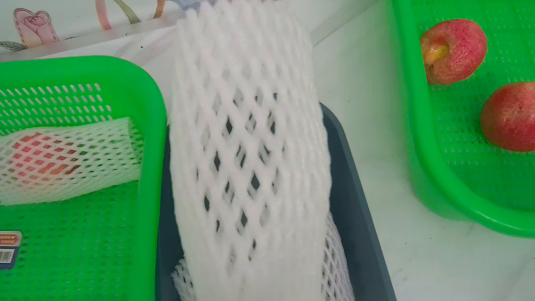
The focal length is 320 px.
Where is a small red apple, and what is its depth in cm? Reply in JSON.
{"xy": [526, 110], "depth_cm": 26.3}
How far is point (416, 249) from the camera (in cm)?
28.4
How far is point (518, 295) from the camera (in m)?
0.27
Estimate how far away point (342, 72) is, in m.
0.36
